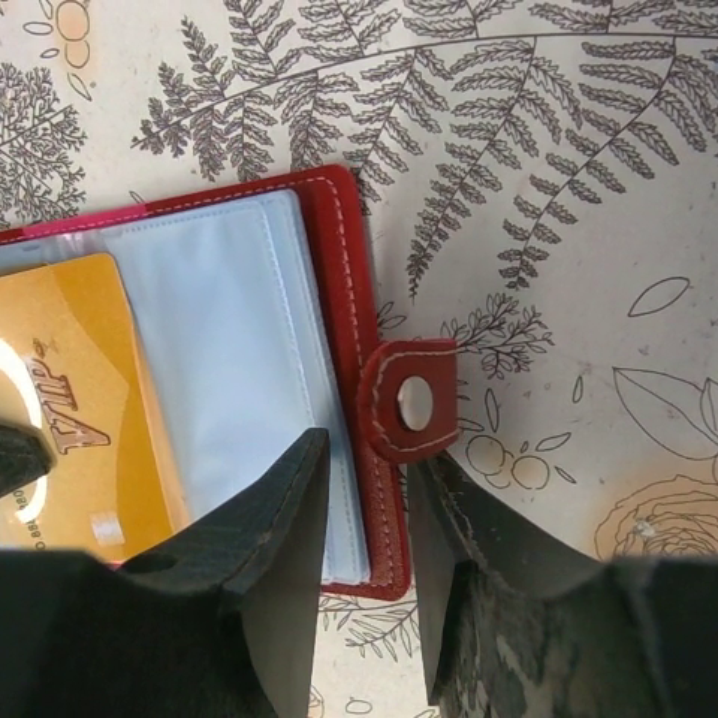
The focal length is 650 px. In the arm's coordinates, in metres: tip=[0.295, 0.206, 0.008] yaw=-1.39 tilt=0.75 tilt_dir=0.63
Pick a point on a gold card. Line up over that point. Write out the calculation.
Gold card: at (32, 329)
Spot straight below the gripper: (368, 445)
Offset right in the image ≈ -0.092 m
Offset up in the image ≈ 0.024 m
Image right, in the arm's axes = (cos(yaw), sin(yaw)) = (cos(-1.39), sin(-1.39)) = (0.180, -0.984)
Image up, in the arm's axes = (-sin(yaw), cos(yaw)) = (0.984, 0.180)
Move = offset right × image right + offset up × image up = -0.092 × (0.180, -0.984) + 0.024 × (0.984, 0.180) = (0.007, 0.095) m
New position = tip + move = (0.295, 0.206) + (0.007, 0.095) = (0.302, 0.301) m
Distance to move = √(0.007² + 0.095²) = 0.095 m
Lined up already (within 0.02 m)? 0.095 ≥ 0.02, so no
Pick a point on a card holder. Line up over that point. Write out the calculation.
Card holder: at (261, 240)
Spot straight below the gripper: (368, 445)
Offset right in the image ≈ -0.023 m
Offset up in the image ≈ 0.047 m
Image right, in the arm's axes = (cos(yaw), sin(yaw)) = (cos(-1.39), sin(-1.39)) = (0.180, -0.984)
Image up, in the arm's axes = (-sin(yaw), cos(yaw)) = (0.984, 0.180)
Move = offset right × image right + offset up × image up = -0.023 × (0.180, -0.984) + 0.047 × (0.984, 0.180) = (0.042, 0.031) m
New position = tip + move = (0.295, 0.206) + (0.042, 0.031) = (0.337, 0.237) m
Distance to move = √(0.042² + 0.031²) = 0.052 m
Lined up already (within 0.02 m)? 0.052 ≥ 0.02, so no
